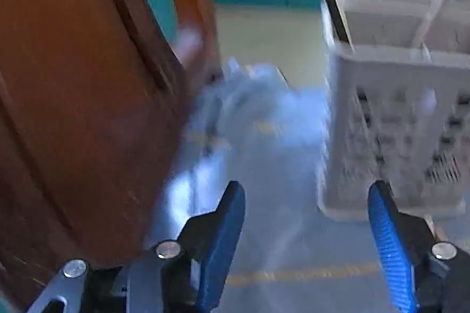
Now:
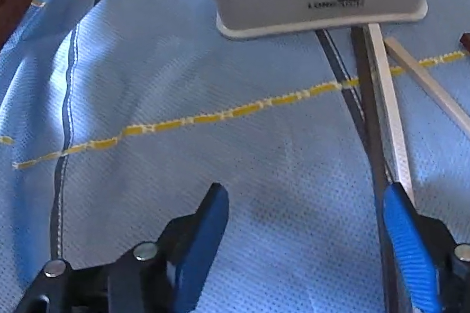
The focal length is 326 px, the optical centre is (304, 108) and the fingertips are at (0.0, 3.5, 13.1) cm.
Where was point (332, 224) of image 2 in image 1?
out of view
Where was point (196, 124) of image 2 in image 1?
[305, 278]
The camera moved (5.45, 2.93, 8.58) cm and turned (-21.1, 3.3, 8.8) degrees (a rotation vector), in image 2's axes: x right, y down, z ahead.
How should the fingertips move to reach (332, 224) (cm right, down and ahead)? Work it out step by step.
Match in image 1: out of view, so can't triangulate
Estimated depth: about 13.4 cm
Right of the camera: about 1.2 cm
Down from the camera: about 5.0 cm
From the fingertips = (right, down, depth) - fingertips = (1.2, 5.0, 13.4) - (0.0, 3.5, 13.1) = (1.2, 1.5, 0.3) cm
Is that point where the fingertips would close? maybe
